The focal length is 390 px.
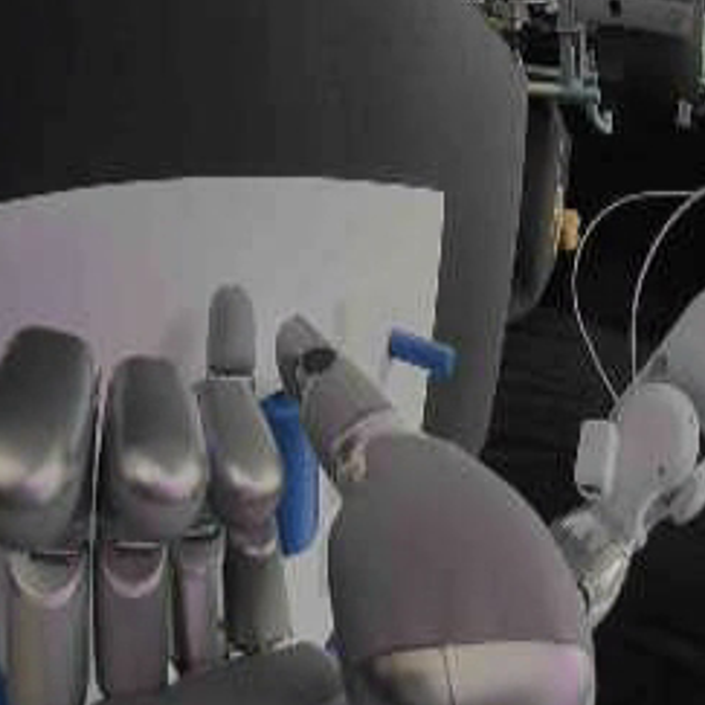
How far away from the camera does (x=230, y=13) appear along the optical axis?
117mm

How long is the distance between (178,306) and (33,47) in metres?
0.077

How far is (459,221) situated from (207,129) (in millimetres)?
278

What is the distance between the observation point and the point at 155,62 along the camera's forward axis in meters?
0.098

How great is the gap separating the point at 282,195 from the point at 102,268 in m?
0.077

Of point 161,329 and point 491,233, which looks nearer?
point 161,329

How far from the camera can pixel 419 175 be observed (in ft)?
0.864

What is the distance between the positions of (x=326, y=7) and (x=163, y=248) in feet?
0.398

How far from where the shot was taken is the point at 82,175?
86 mm

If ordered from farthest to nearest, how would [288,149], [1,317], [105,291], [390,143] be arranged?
[390,143] → [288,149] → [105,291] → [1,317]

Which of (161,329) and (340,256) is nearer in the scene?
(161,329)

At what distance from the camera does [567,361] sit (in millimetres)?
2021

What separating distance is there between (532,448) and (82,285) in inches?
60.85

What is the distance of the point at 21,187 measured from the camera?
0.072 m

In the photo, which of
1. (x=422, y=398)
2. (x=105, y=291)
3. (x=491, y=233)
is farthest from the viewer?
(x=491, y=233)

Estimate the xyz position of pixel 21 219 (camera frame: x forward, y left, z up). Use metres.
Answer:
(0.073, 0.080, 0.030)

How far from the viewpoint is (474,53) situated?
1.073 ft

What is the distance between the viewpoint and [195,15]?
106mm

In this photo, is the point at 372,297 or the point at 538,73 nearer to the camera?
the point at 372,297

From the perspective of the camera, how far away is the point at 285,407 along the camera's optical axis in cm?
14.4

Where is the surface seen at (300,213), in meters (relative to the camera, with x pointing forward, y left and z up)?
(0.162, 0.021, 0.048)

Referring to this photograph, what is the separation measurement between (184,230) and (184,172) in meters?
0.016

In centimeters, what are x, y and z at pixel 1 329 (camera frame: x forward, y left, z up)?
(7.2, 8.6, 0.8)
